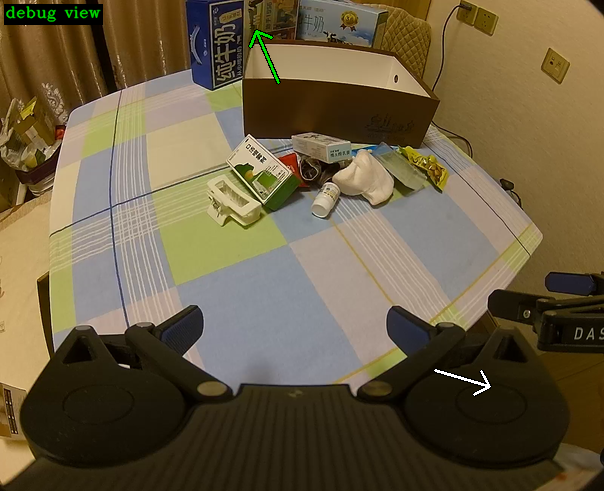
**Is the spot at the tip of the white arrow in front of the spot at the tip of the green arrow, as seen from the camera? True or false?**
True.

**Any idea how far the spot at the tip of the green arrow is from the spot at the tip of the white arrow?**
Around 72.4 cm.

